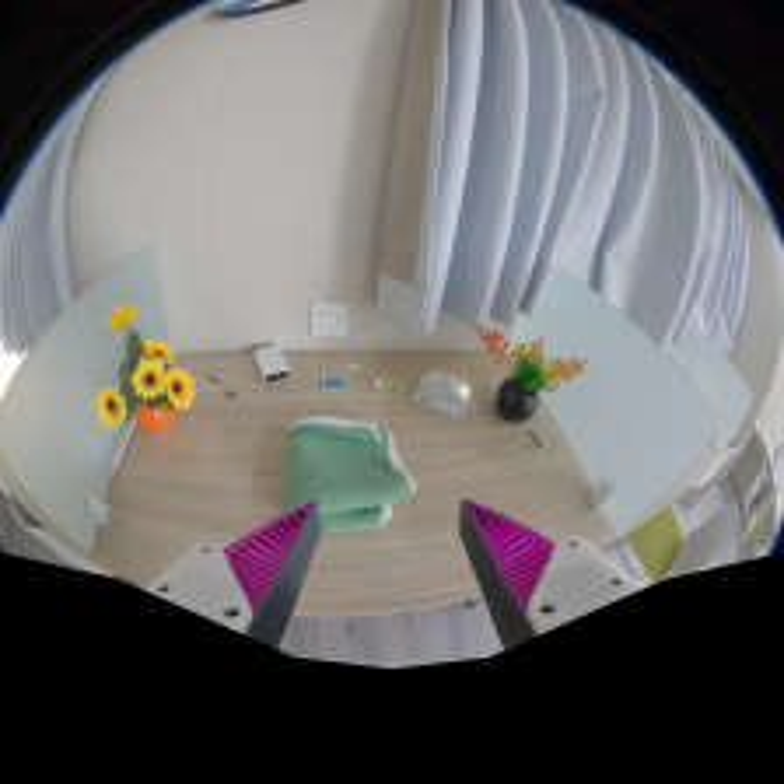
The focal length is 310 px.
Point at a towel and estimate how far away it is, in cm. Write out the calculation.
Pixel: (355, 470)
Endpoints: (288, 474), (407, 474)
Size in pixels = 407 - 288 = 119 px
Actual size ~ 18.3 cm
Distance from the camera = focal length * actual size / size in pixels = 310 * 18.3 / 119 = 47.7 cm
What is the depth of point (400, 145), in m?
0.433
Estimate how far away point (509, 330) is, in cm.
84.2
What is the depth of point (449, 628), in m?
0.970
